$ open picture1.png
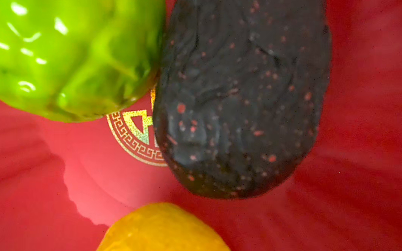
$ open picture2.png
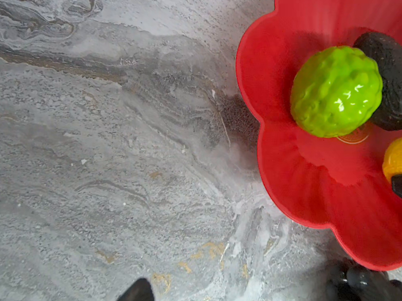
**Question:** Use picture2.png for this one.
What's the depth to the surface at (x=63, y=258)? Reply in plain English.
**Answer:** The photo places the surface at (x=63, y=258) at a depth of 21.4 cm.

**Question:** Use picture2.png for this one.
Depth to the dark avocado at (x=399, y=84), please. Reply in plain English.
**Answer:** The camera is separated from the dark avocado at (x=399, y=84) by 19.5 cm.

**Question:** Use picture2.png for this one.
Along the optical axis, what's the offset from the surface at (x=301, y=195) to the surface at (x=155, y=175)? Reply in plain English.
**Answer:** Measured from the camera, the surface at (x=155, y=175) sits behind the surface at (x=301, y=195) by 3.0 cm.

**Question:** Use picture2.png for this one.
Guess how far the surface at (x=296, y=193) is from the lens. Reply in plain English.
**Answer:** The distance from the camera to the surface at (x=296, y=193) comes out to 19.3 cm.

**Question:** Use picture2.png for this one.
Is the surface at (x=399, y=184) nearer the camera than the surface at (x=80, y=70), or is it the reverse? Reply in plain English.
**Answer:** Of the surface at (x=399, y=184) and the surface at (x=80, y=70), nearest the camera position is the surface at (x=399, y=184).

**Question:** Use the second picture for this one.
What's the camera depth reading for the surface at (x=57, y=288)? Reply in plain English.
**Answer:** The surface at (x=57, y=288) is at a depth of 21.1 cm.

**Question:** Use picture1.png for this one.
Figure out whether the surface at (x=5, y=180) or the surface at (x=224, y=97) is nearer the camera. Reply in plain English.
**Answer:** Comparing the surface at (x=224, y=97) and the surface at (x=5, y=180), the smaller distance from the camera belongs to the surface at (x=224, y=97).

